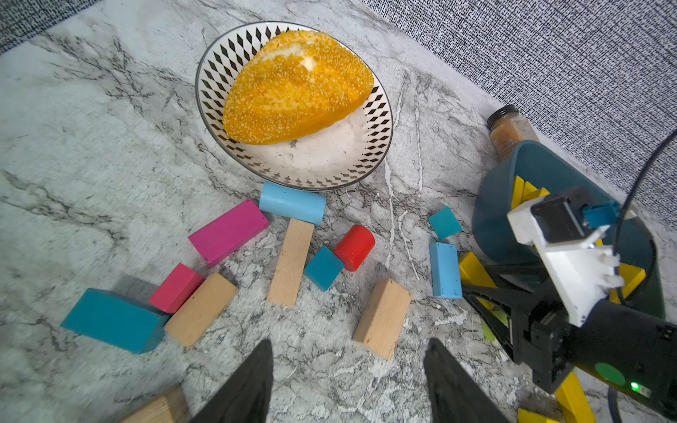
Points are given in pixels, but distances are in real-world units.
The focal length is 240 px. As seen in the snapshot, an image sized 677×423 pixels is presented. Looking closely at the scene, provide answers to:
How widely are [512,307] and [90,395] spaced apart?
32.1cm

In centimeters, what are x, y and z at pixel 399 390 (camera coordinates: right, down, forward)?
(5.0, 15.3, 22.1)

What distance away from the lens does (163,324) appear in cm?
17.4

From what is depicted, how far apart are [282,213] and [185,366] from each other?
5.25 inches

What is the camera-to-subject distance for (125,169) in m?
0.21

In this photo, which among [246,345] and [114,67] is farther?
[114,67]

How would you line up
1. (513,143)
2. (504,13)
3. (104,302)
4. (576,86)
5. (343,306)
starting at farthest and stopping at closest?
(576,86), (504,13), (513,143), (343,306), (104,302)

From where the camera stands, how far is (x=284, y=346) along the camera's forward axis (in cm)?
20.4

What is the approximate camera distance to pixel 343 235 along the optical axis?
0.25m

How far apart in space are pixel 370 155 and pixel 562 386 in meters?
0.32

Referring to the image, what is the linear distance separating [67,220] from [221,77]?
173mm

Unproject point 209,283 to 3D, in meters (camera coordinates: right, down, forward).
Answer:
(-0.110, 0.051, 0.190)

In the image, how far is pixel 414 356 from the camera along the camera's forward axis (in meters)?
0.24

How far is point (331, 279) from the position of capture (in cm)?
22.0

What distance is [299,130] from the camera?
0.728 feet

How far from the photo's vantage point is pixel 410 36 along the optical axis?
0.43 meters

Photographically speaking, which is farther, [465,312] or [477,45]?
[477,45]

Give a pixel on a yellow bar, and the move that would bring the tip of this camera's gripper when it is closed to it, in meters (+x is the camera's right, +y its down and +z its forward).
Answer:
(473, 271), offset (0.147, 0.010, 0.178)

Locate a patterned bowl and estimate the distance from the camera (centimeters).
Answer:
(366, 161), 25.9 centimeters

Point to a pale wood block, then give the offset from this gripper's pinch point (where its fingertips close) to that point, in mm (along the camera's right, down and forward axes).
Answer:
[383, 317], offset (33, 34, 114)
